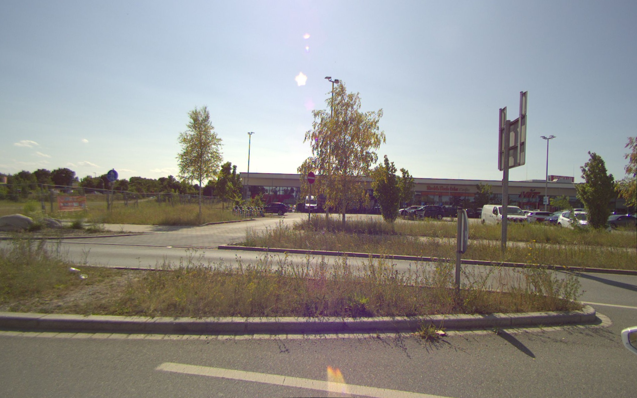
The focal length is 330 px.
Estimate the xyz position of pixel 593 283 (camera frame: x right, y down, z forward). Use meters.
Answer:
(5.47, 1.58, 6.57)

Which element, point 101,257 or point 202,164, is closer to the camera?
point 101,257

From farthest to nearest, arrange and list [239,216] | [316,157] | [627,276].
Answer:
[239,216]
[316,157]
[627,276]

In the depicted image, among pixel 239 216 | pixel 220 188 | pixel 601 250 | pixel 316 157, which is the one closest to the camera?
pixel 601 250

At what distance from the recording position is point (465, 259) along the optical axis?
353 inches

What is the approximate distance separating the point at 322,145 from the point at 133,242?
1061cm

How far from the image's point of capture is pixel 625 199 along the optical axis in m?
15.7

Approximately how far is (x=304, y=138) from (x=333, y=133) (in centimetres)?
185

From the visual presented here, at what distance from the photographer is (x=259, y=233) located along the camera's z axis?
11.7 metres

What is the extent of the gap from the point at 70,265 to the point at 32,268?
49cm

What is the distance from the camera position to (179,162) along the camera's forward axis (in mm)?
19047

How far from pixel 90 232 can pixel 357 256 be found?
10.8m

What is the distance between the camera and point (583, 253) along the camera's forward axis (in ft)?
30.9

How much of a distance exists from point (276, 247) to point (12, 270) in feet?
19.0

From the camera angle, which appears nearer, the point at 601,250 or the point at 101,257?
the point at 101,257

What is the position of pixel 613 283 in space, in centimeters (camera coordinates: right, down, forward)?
(596, 161, 665)

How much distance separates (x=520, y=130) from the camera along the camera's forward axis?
949 cm

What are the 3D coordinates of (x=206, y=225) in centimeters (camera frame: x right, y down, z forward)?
(-557, 110, 1589)

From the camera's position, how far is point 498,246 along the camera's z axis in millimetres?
10154

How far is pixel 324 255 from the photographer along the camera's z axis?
29.3 feet

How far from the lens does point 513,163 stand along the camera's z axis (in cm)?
990

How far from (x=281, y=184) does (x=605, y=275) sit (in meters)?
58.3

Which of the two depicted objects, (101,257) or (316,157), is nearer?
(101,257)
